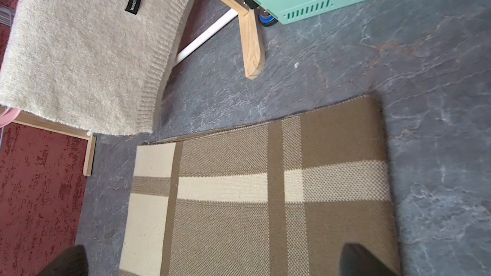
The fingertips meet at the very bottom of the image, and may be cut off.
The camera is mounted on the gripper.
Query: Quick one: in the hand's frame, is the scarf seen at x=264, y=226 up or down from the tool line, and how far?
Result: down 16.0 cm
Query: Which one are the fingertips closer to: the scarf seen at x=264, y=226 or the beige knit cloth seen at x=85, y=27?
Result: the scarf
